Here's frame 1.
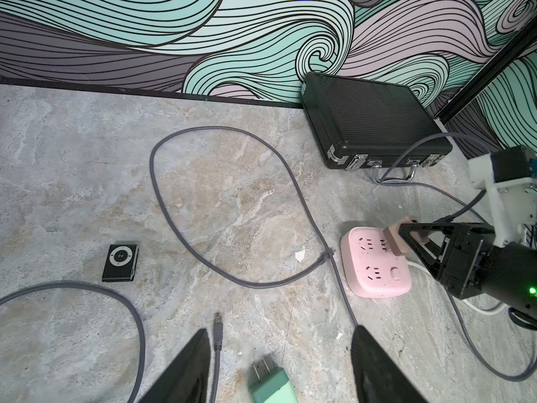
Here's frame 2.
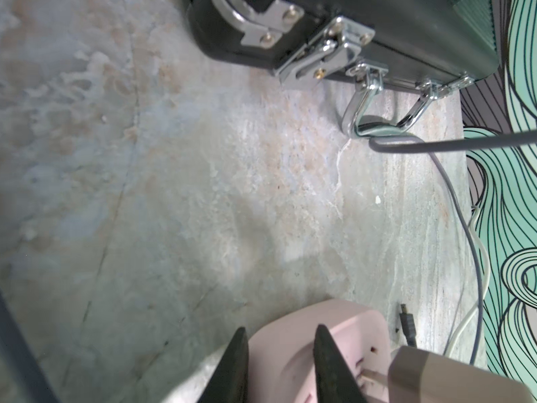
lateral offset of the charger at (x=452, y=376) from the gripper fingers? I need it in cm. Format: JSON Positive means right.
{"right_cm": 6.8}
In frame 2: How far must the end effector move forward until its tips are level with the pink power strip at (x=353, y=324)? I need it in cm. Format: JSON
{"result_cm": 1.6}
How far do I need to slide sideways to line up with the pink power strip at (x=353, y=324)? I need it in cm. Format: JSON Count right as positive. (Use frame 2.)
{"right_cm": 3.7}
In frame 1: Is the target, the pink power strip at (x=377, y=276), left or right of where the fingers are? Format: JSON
{"result": "right"}
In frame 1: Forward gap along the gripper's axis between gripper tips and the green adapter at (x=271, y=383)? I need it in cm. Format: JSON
{"result_cm": 7.0}
